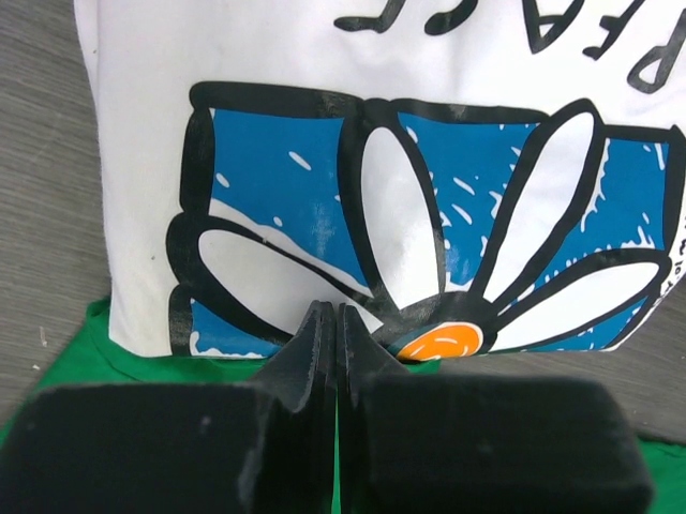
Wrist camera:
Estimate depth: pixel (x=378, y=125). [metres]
0.131 metres

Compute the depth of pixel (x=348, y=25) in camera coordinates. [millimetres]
119 millimetres

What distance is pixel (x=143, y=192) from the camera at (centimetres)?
11.3 centimetres

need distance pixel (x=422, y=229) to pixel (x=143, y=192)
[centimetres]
8.6 centimetres

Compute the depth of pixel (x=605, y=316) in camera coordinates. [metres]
0.187 metres

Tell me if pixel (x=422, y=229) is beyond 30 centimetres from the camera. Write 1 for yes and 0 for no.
0

